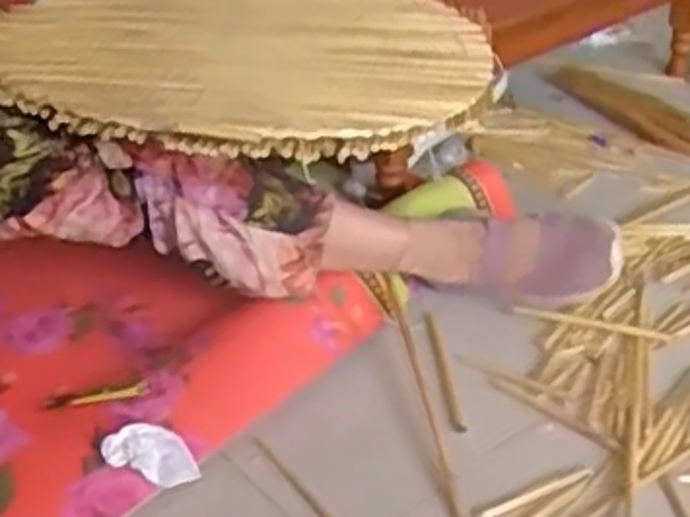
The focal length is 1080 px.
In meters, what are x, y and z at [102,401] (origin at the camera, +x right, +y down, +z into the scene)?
(-0.250, 0.147, 1.105)

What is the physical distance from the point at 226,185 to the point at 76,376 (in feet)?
0.868

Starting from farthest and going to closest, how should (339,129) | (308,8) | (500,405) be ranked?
1. (308,8)
2. (500,405)
3. (339,129)

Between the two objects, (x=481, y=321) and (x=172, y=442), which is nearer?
(x=172, y=442)

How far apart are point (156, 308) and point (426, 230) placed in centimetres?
33.9

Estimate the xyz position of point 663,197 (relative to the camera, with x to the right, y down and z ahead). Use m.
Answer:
(0.417, -0.081, 1.462)

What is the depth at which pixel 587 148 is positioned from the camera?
5.309 ft

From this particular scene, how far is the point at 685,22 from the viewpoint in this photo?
5.717 feet

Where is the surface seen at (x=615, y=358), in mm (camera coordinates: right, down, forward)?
(287, 106, 1189)

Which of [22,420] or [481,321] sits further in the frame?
[481,321]

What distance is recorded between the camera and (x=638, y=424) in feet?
3.610

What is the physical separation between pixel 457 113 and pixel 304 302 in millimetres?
266

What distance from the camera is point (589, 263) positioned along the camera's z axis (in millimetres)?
1159

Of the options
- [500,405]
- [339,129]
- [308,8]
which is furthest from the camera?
[308,8]

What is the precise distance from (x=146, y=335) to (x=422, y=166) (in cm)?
44.9

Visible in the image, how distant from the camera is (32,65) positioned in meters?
1.091

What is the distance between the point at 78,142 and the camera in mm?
1042

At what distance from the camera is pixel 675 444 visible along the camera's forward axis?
107.8 centimetres

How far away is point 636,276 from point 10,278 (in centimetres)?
74.5

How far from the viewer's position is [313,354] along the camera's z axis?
1.197m

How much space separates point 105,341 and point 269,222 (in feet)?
0.814

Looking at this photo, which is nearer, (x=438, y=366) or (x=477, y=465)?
(x=477, y=465)

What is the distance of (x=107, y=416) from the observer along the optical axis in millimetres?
1082
